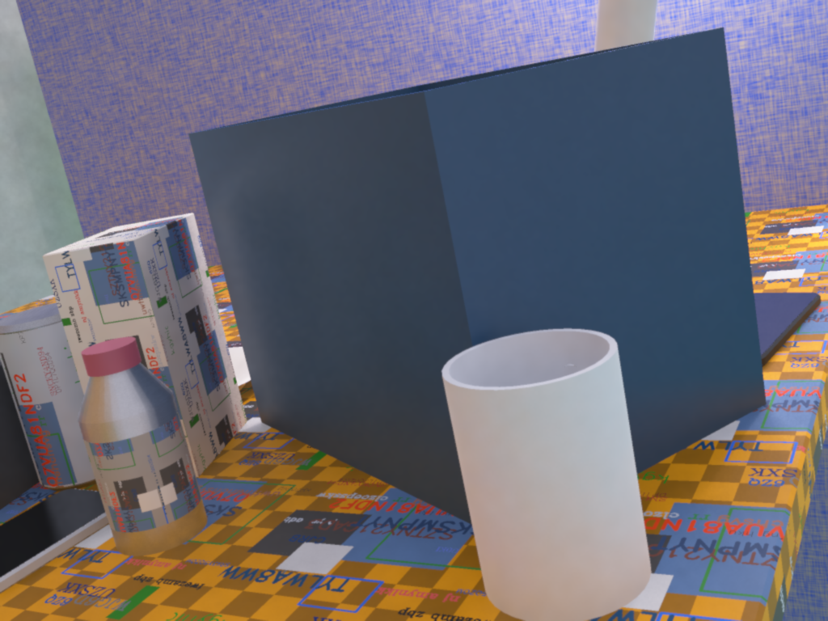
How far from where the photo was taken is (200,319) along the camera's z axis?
659 millimetres

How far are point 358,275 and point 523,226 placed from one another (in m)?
0.106

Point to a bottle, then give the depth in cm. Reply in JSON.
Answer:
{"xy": [138, 452], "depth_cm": 51.1}

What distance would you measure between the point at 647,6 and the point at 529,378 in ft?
1.758

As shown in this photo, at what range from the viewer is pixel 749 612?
36.7 centimetres

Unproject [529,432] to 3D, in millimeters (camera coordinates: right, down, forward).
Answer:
(45, 48, 364)

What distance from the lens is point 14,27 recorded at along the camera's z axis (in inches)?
101.17

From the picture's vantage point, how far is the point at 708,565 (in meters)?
0.404

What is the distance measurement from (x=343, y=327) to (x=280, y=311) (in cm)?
8.6

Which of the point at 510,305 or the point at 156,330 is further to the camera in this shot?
the point at 156,330

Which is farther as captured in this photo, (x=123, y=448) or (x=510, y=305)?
(x=123, y=448)

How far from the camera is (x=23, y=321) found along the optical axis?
0.625 metres

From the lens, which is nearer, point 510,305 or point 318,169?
point 510,305

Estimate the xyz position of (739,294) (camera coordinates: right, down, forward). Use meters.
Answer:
(0.186, -0.009, 0.533)

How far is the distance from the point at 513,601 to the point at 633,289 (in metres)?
0.178

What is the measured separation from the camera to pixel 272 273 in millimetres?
603

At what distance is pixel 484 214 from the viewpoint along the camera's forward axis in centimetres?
42.9

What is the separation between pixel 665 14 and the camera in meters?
1.068
